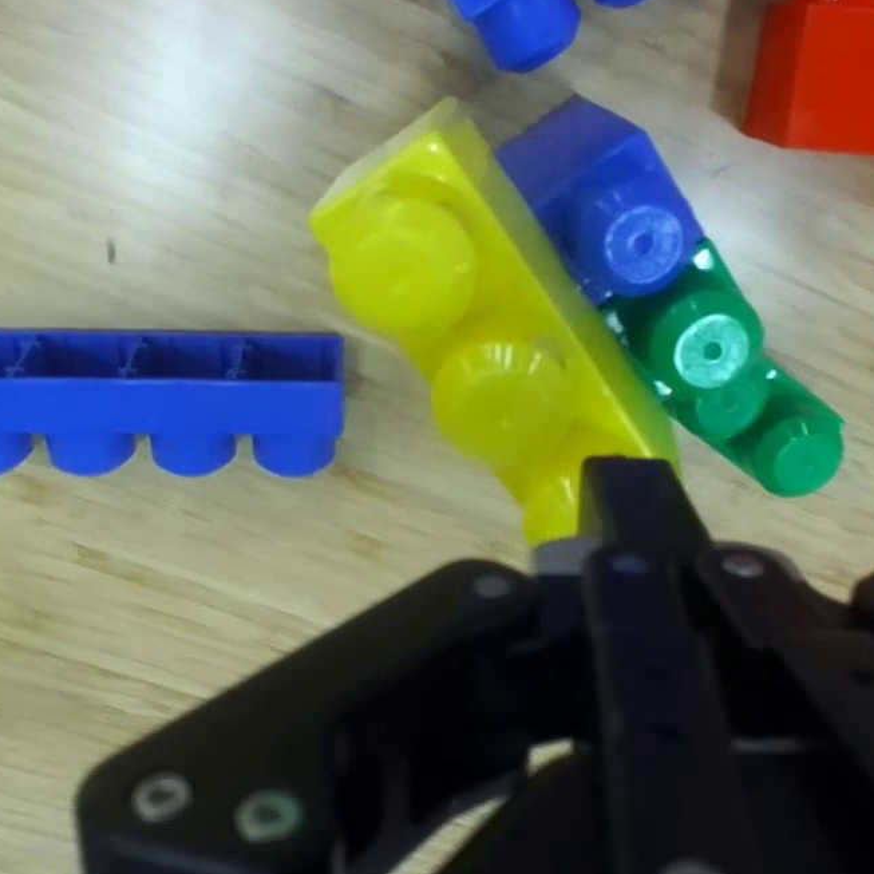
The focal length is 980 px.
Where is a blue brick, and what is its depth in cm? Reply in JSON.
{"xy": [91, 390], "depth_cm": 30.0}
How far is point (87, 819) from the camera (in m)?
0.080
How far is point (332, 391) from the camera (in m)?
0.301
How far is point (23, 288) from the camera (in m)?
0.311
